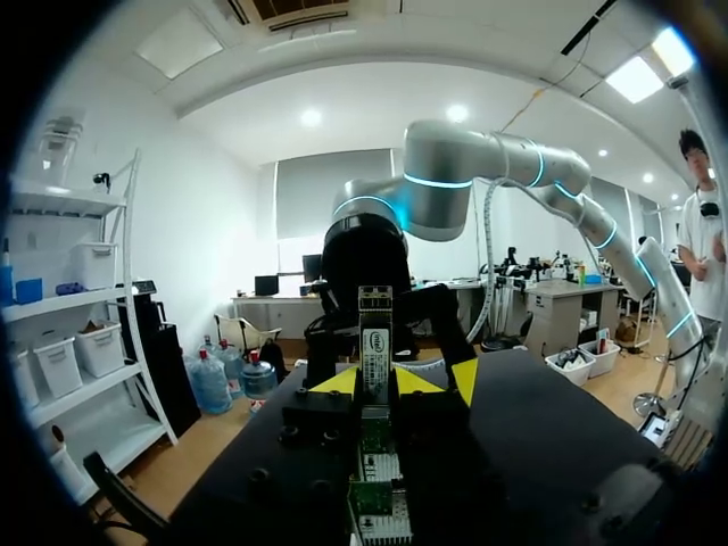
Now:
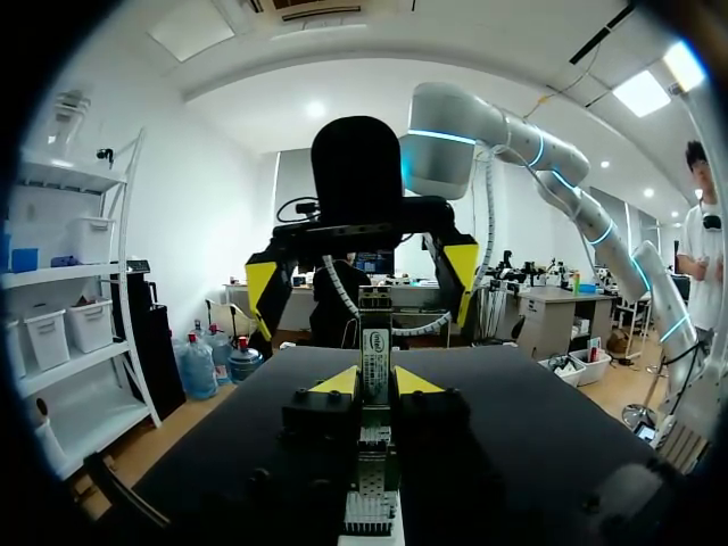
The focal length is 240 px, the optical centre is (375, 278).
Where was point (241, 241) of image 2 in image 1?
[246, 254]
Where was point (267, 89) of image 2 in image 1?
[261, 100]
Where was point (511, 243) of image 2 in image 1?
[514, 240]
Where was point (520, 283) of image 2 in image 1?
[526, 279]
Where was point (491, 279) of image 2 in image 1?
[497, 276]
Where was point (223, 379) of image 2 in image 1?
[237, 392]
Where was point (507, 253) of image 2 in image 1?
[512, 249]
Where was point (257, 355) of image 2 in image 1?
[270, 368]
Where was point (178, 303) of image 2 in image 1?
[186, 320]
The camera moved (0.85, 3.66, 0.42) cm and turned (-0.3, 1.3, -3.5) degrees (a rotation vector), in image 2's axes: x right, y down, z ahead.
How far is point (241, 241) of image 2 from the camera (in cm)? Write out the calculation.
Same point in image 1: (246, 254)
Lens distortion: too large to triangulate
Depth by eye ≈ 273.5 cm
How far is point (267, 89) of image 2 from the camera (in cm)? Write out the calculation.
Same point in image 1: (261, 100)
Lens distortion: too large to triangulate
Depth by eye ≈ 147.7 cm
